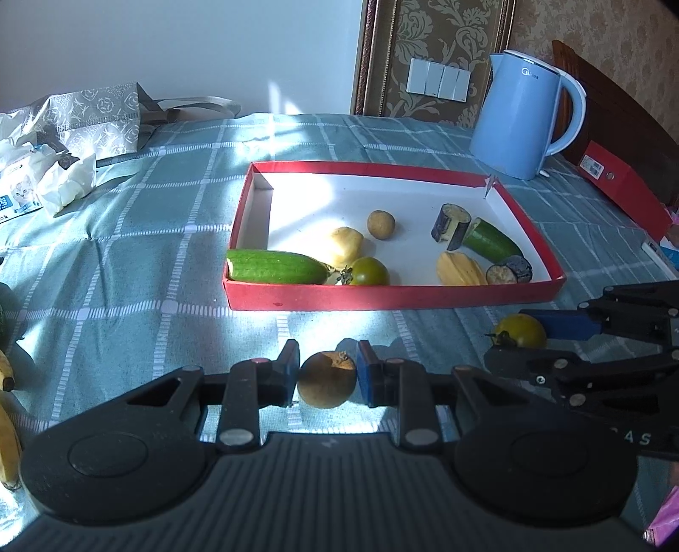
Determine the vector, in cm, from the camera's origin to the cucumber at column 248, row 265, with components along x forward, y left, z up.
(22.1, 5.8, 0.3)

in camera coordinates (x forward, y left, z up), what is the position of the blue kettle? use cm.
(44.2, -33.4, 27.0)

